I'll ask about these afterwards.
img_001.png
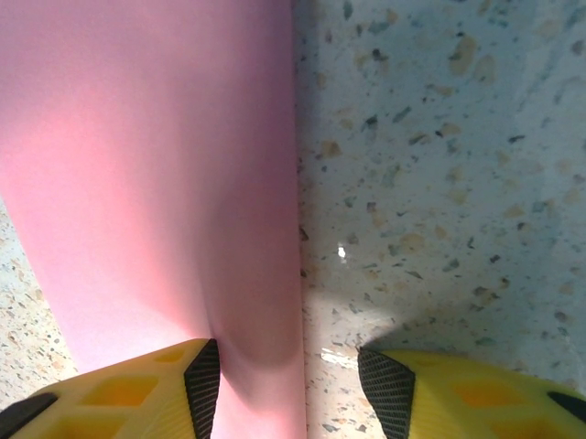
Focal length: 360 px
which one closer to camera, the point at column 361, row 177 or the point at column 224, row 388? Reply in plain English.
the point at column 361, row 177
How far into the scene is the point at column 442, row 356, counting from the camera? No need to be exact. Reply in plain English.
That's 3in.
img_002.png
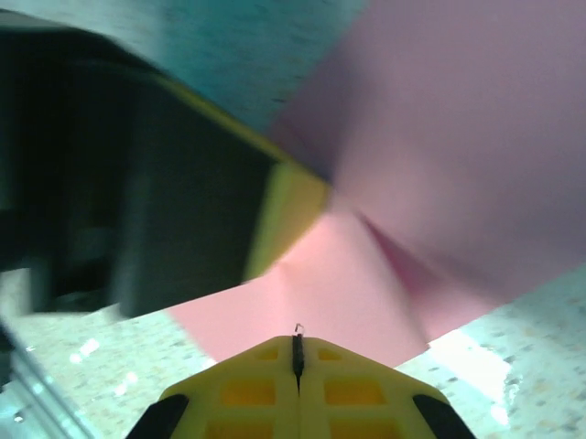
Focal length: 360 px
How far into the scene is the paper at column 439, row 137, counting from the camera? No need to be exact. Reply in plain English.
Depth: 4in.
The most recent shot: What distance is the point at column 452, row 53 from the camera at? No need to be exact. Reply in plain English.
About 4in.
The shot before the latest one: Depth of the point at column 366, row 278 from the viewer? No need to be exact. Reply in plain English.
About 3in from the camera.
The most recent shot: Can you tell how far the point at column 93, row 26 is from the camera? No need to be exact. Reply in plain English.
Estimated at 7in.
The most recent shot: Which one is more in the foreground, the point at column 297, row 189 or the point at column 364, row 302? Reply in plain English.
Pretty sure it's the point at column 297, row 189.
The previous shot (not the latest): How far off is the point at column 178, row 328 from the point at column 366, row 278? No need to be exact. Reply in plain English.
Close to 2in.
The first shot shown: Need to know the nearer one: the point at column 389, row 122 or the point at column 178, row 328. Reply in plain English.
The closer one is the point at column 389, row 122.
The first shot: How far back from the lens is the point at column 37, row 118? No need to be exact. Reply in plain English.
3in.
